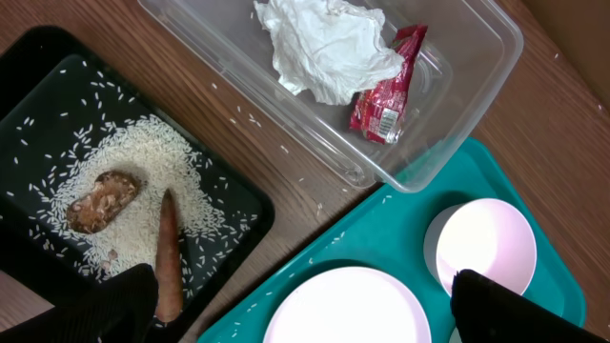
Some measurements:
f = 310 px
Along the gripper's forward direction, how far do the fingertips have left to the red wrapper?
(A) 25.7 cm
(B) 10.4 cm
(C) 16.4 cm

A

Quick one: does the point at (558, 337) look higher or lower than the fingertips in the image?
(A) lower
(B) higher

A

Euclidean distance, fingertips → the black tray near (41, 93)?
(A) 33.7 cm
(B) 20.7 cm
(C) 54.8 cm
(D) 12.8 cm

A

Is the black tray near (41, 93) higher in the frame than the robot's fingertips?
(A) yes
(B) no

A

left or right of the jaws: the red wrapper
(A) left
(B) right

B

